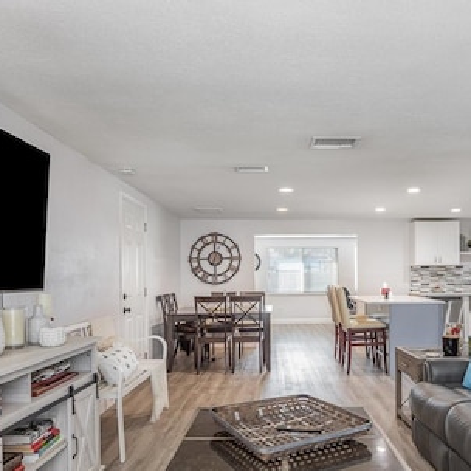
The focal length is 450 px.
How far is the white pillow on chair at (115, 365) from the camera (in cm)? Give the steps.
Opposite edges: (97, 364), (139, 364)
Physical span ≈ 29.8 cm
Span in the image = 139 − 97 = 42 px
Distance = focal length × physical span ÷ span in the image = 450 × 29.8 ÷ 42 = 319.3 cm
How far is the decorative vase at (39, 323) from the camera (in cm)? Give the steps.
Opposite edges: (44, 307), (29, 343)
Physical span ≈ 21.1 cm
Span in the image = √((44 − 29)² + (343 − 307)²) = 39 px
Distance = focal length × physical span ÷ span in the image = 450 × 21.1 ÷ 39 = 243.5 cm
